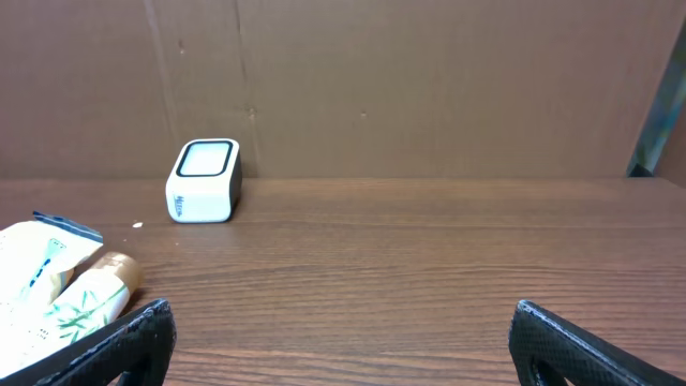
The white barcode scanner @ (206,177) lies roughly 0.44 m from the fingertips.
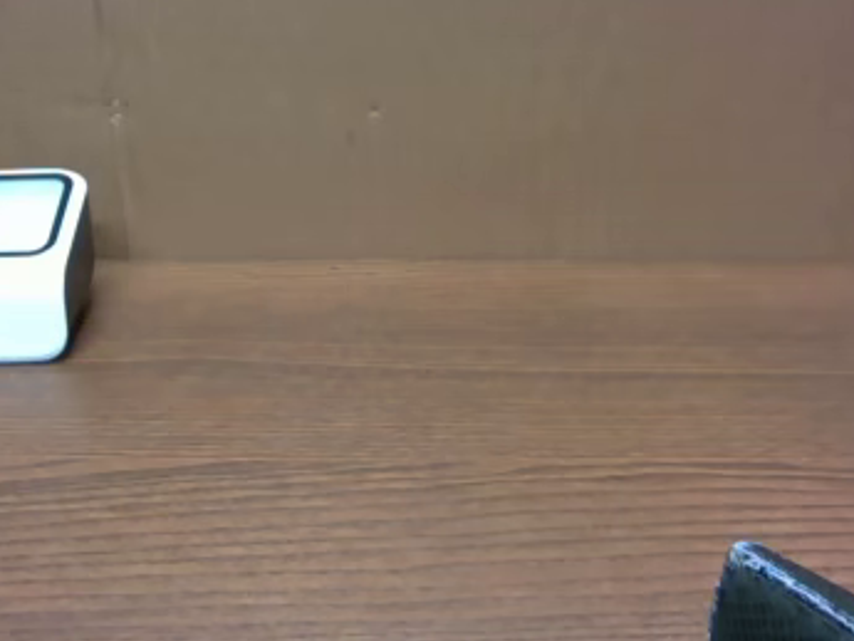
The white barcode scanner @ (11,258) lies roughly 0.44 m from the fingertips.
